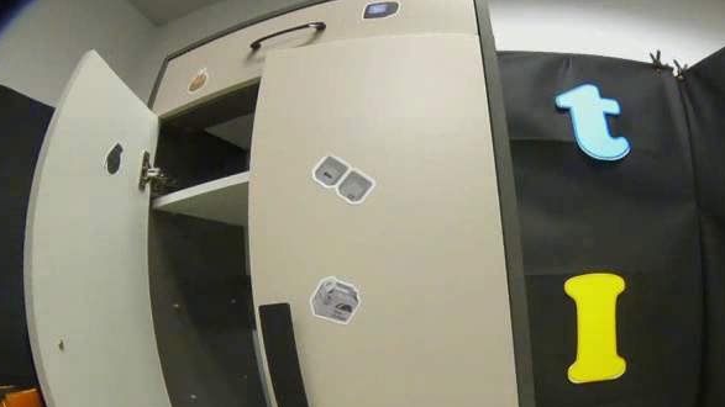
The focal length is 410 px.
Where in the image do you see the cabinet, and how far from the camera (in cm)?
(313, 37), 52.6 cm

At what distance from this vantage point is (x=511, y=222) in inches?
14.63

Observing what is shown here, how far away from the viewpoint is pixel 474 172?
1.293 ft

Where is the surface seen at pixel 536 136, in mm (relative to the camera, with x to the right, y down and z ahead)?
(453, -226, 998)

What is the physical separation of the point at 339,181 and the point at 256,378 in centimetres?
55.2

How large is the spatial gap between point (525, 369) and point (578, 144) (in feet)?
2.81

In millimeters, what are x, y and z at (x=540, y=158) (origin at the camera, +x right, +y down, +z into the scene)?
(460, -153, 981)

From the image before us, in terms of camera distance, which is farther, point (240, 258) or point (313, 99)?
point (240, 258)

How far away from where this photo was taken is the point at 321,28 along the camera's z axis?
525 mm

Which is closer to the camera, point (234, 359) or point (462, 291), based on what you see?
point (462, 291)

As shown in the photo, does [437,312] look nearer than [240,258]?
Yes

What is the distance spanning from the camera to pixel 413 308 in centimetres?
37.2

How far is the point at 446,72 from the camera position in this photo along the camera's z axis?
1.435ft

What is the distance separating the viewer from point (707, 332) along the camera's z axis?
72.9 centimetres

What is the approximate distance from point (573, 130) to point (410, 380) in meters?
0.94

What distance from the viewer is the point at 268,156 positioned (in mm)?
446

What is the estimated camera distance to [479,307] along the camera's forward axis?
358 mm

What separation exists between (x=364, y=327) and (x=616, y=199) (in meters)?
0.88
